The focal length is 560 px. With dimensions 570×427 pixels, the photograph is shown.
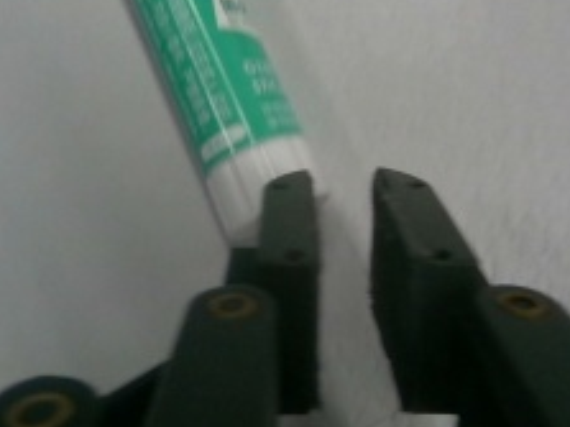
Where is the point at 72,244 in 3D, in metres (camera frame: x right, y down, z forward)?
(-0.056, 0.008, 0.148)

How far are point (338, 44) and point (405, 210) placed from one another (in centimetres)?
7.1

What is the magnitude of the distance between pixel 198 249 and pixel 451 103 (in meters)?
0.074

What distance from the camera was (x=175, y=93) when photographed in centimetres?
12.1

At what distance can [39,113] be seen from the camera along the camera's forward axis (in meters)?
0.154

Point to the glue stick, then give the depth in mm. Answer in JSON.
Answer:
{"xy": [203, 60], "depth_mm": 113}

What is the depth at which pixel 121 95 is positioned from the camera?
5.94 inches

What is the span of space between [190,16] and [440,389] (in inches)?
3.37

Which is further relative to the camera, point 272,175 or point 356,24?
point 356,24

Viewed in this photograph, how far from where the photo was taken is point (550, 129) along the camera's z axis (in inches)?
5.29

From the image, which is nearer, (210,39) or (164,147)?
(210,39)

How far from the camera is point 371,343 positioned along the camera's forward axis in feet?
0.440

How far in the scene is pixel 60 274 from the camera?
0.148 metres

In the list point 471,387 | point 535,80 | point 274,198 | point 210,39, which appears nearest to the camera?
point 471,387

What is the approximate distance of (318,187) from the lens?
0.453ft

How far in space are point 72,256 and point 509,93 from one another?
4.72 inches

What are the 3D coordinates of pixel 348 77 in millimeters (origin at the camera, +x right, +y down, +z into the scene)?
(17, -35, 142)

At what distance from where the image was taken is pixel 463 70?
13.9cm
